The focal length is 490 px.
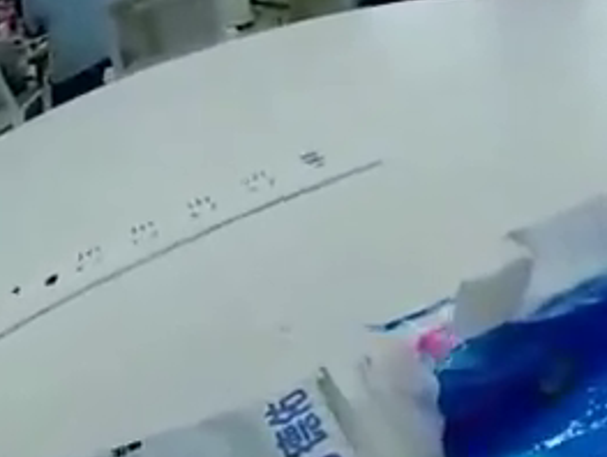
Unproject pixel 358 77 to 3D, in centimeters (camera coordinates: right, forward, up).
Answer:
(5.2, 49.5, 15.8)

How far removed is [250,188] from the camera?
13.07 inches

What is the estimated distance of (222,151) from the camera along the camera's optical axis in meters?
0.397

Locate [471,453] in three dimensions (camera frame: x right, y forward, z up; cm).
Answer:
(4.7, 12.6, -6.6)

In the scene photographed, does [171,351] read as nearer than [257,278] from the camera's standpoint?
Yes

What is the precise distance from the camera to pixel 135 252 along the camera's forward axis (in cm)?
29.9

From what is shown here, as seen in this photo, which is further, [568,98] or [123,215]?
[568,98]

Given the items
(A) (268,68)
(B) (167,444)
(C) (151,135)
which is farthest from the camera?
(A) (268,68)

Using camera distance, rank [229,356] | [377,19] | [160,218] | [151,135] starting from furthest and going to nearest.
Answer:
[377,19] → [151,135] → [160,218] → [229,356]

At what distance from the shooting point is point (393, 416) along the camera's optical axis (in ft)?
0.466

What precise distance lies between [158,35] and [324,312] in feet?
6.222

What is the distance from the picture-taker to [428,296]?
0.212m

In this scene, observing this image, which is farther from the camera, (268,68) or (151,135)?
(268,68)

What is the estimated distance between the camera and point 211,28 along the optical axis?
6.114 ft

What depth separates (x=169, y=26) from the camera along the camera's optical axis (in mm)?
1816

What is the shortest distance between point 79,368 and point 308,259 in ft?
0.437

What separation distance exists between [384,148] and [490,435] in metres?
0.244

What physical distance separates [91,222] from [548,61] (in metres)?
0.477

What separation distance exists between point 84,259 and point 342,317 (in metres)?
0.195

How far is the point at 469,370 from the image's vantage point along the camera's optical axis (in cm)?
13.6

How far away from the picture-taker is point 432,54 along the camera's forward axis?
1.764 feet

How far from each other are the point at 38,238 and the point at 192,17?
67.40 inches

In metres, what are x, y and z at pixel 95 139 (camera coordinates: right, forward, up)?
(-0.245, 0.523, 0.103)
